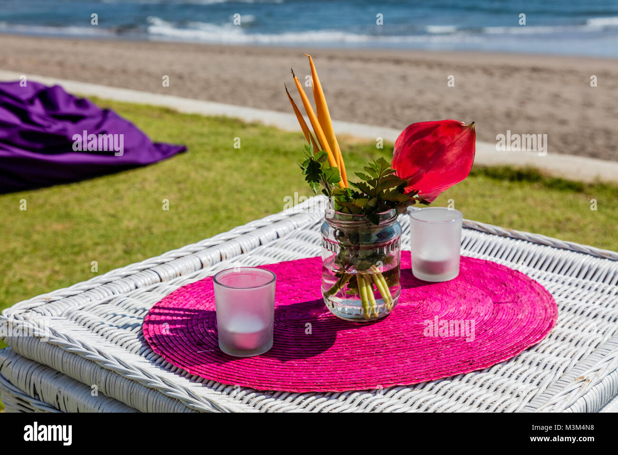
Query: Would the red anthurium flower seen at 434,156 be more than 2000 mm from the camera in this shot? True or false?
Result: false
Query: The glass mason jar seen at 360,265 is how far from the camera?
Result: about 887 mm
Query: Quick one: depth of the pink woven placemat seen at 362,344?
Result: about 910 mm
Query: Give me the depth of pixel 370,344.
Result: about 909 mm
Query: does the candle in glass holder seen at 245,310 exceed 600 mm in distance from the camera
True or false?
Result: true
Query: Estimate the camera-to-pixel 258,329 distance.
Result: about 881 mm
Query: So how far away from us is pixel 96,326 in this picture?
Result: about 970 mm
